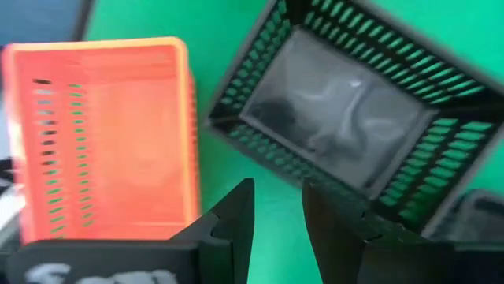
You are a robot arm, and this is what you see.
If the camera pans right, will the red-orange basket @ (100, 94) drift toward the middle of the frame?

No

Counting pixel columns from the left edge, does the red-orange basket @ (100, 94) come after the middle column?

No

